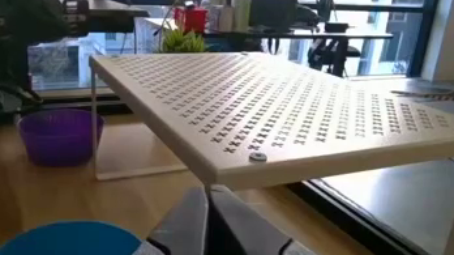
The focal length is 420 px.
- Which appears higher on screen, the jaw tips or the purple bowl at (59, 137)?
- The purple bowl at (59, 137)
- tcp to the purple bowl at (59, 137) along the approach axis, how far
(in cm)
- Roughly 40.1 cm
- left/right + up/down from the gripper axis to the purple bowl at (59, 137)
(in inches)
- Left 5.9 in and down 5.4 in
